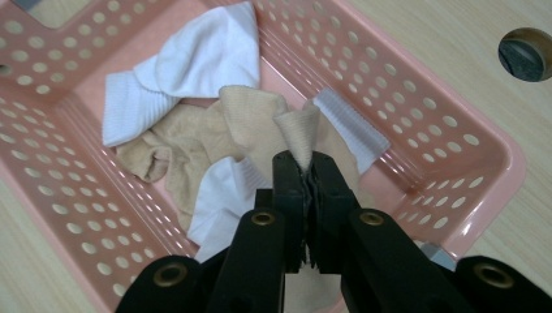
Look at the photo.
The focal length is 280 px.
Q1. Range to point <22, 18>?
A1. Approximately 191 mm

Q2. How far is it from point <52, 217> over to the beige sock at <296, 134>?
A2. Approximately 145 mm

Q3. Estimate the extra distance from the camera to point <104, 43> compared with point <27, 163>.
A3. Approximately 69 mm

